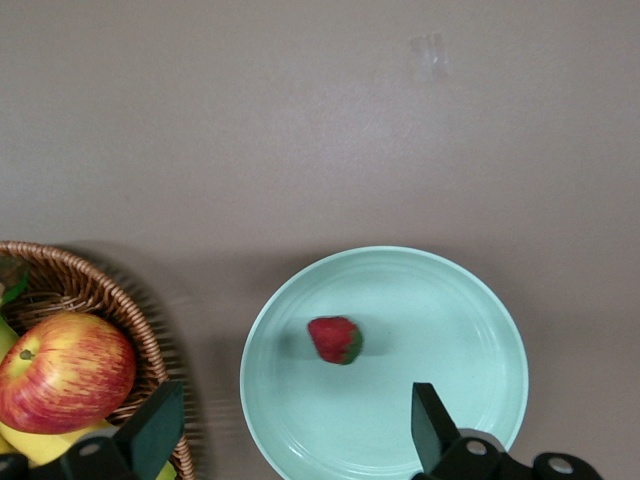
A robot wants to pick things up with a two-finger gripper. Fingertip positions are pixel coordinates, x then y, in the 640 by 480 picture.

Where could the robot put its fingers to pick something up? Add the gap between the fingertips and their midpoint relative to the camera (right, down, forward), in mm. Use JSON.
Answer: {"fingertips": [[296, 338], [376, 340]], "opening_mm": 57, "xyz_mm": [9, 68, 276]}

